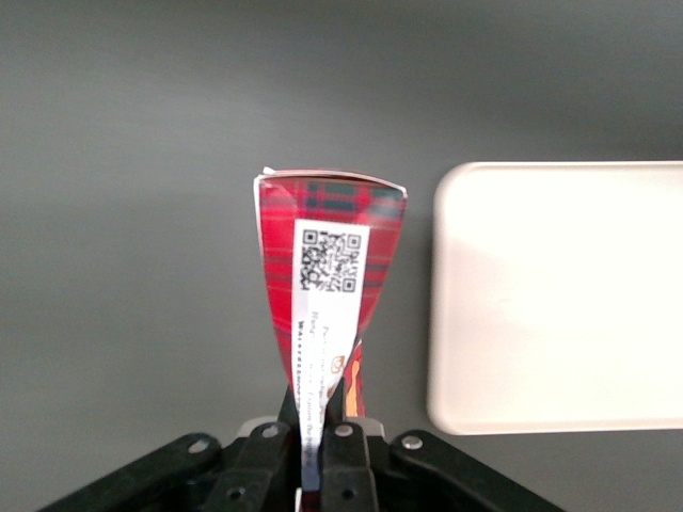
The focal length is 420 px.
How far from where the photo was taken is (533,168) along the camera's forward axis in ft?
1.207

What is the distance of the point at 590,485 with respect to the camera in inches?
17.09

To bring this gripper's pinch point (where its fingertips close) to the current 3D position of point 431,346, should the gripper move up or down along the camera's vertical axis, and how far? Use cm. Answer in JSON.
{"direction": "down", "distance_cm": 2.9}

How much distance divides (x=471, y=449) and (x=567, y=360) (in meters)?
0.132

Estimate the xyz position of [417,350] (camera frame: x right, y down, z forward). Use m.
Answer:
(0.071, 0.085, 0.398)

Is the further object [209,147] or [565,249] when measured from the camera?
[565,249]

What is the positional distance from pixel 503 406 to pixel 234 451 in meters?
0.364

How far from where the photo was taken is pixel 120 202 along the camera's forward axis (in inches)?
14.22

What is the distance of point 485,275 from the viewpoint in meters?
0.385

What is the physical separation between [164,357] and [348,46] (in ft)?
1.066

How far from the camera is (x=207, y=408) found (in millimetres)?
401

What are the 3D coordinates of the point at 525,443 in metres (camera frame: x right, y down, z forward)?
(0.186, 0.187, 0.422)

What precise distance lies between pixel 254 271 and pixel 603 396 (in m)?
0.366

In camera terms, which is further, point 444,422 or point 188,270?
point 444,422

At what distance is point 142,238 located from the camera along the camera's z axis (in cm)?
36.8

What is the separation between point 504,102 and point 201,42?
0.262 meters

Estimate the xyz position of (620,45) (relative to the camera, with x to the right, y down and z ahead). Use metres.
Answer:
(0.237, -0.185, 0.353)

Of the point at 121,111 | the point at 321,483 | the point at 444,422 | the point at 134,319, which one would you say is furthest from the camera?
the point at 444,422

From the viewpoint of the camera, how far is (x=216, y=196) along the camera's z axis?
36.4 cm

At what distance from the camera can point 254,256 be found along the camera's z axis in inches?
14.77

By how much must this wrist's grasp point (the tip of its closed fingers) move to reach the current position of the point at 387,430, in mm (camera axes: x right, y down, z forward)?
(56, 117, 250)

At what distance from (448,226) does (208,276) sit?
22.3cm

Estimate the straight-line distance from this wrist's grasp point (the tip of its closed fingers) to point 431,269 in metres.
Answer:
0.244

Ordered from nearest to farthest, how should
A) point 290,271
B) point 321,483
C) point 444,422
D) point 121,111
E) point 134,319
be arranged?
point 321,483 → point 290,271 → point 121,111 → point 134,319 → point 444,422

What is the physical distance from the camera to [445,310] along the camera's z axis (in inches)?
15.35

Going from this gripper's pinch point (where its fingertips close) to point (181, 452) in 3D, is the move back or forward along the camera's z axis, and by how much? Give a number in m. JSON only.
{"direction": "back", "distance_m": 0.058}

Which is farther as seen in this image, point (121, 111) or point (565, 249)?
point (565, 249)
